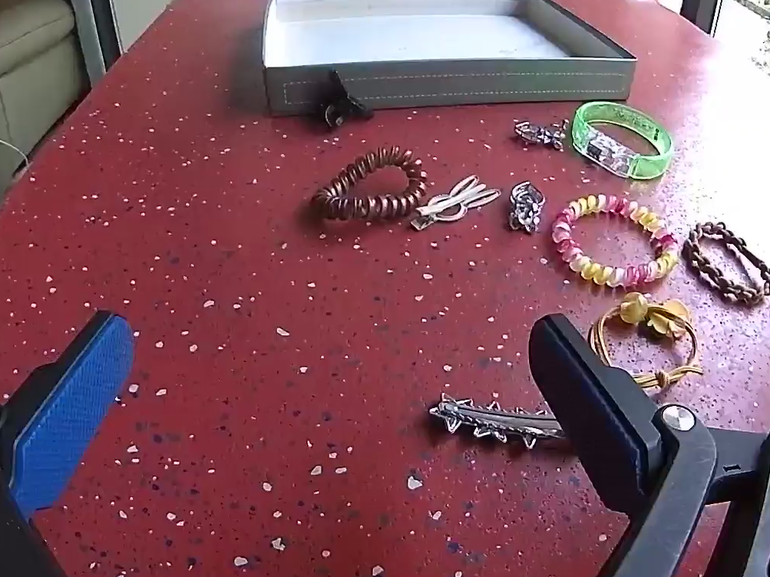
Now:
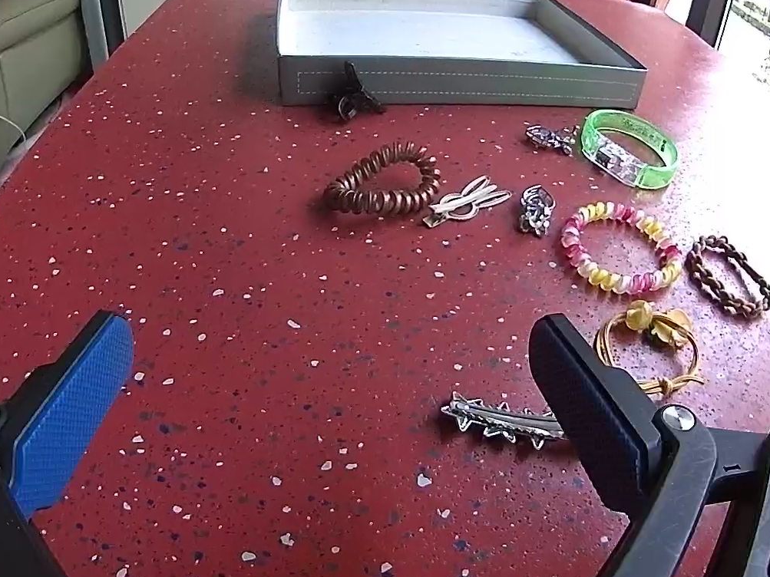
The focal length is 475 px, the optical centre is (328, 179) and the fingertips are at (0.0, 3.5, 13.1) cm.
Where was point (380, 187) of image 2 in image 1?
[366, 192]
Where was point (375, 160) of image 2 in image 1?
[360, 166]
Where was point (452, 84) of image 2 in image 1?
[439, 85]
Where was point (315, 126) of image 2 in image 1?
[304, 136]
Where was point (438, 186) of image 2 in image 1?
[425, 189]
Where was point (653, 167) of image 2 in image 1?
[646, 157]
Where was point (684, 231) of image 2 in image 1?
[680, 219]
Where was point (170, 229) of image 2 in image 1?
[163, 243]
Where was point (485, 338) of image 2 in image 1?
[475, 338]
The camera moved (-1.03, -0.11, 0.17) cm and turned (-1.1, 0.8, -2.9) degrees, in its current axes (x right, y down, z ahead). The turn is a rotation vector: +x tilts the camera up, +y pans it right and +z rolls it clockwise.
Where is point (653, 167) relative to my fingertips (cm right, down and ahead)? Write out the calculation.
Same point in image 1: (646, 157)
Lens distortion: too large to triangulate
Depth by eye ≈ 24.6 cm
Right of the camera ≈ 20.3 cm
Down from the camera ≈ -0.7 cm
Offset = (right, down, depth) - fingertips = (20.3, -0.7, 24.6) - (0.0, 3.5, 13.1) = (20.3, -4.2, 11.5) cm
Would the fingertips close on that exact spot? no
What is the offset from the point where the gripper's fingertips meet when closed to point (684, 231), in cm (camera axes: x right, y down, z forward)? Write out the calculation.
Same point in image 1: (680, 219)
Lens distortion: too large to triangulate
Depth by eye ≈ 22.1 cm
Right of the camera ≈ 21.0 cm
Down from the camera ≈ 3.1 cm
Offset = (right, down, depth) - fingertips = (21.0, 3.1, 22.1) - (0.0, 3.5, 13.1) = (21.0, -0.4, 9.0) cm
Would the fingertips close on that exact spot? no
